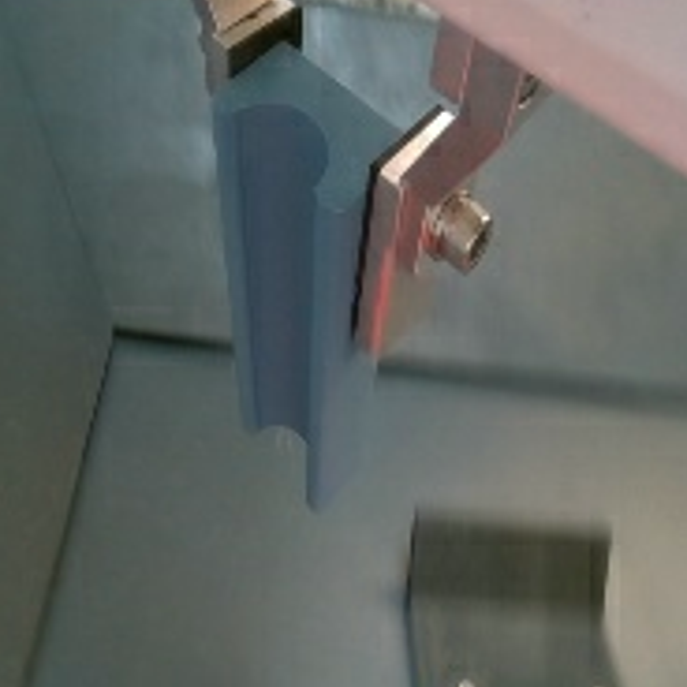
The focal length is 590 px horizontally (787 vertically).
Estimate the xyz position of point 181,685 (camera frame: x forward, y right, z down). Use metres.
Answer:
(0.297, -0.086, 0.136)

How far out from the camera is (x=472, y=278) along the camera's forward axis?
1.510 feet

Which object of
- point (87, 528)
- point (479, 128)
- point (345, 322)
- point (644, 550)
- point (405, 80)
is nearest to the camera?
point (479, 128)

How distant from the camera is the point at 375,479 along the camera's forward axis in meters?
0.397

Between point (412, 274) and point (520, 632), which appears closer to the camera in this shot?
point (412, 274)

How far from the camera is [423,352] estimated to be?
0.453m

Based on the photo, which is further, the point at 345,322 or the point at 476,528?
the point at 476,528

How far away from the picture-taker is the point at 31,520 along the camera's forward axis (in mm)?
305

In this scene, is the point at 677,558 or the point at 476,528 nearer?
the point at 476,528

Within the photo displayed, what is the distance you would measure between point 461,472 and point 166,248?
0.797 ft

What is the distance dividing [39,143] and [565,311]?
40.5 cm

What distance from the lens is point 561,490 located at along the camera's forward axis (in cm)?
42.2

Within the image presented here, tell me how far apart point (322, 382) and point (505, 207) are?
14.23 inches

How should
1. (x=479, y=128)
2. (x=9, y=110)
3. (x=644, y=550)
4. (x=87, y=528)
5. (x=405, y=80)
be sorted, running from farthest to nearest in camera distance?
(x=405, y=80), (x=644, y=550), (x=9, y=110), (x=87, y=528), (x=479, y=128)

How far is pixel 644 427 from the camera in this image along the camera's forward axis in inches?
18.64

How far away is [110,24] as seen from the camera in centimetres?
41.6

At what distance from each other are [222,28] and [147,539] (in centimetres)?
27.1

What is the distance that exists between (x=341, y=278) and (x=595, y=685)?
0.302 metres

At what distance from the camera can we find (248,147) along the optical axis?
0.421 ft

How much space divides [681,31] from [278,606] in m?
0.312

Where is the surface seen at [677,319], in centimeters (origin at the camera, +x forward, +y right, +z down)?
(49.0, 26.2, -1.4)

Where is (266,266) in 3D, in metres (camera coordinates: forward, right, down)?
(0.151, -0.020, -0.015)

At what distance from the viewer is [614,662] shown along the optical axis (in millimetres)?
348
